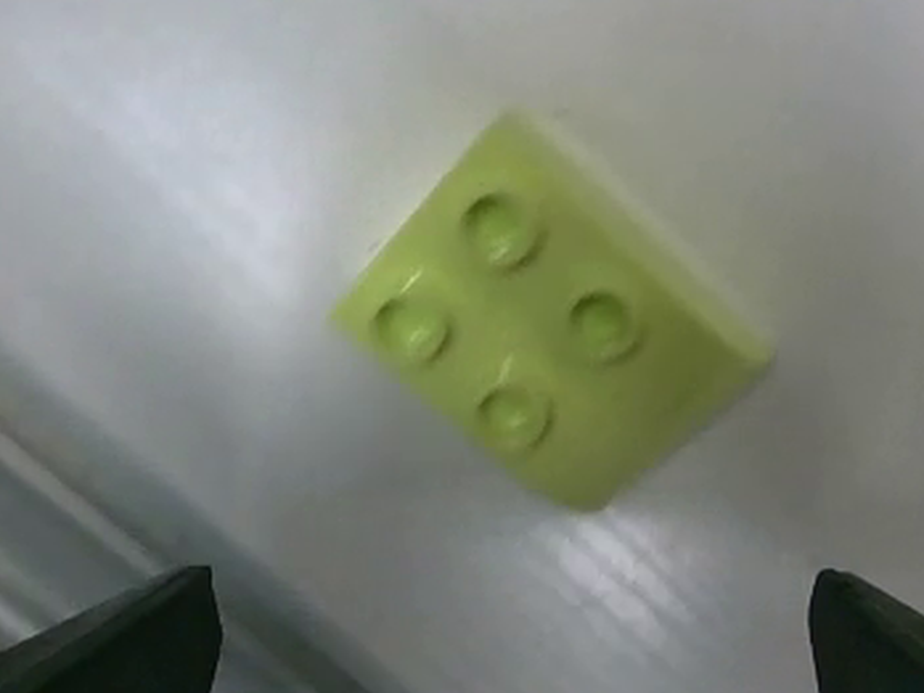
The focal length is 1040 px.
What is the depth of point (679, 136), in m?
0.129
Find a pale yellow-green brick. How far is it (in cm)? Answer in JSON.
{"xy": [554, 310], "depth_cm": 11.9}
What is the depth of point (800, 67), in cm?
12.5
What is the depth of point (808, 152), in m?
0.129
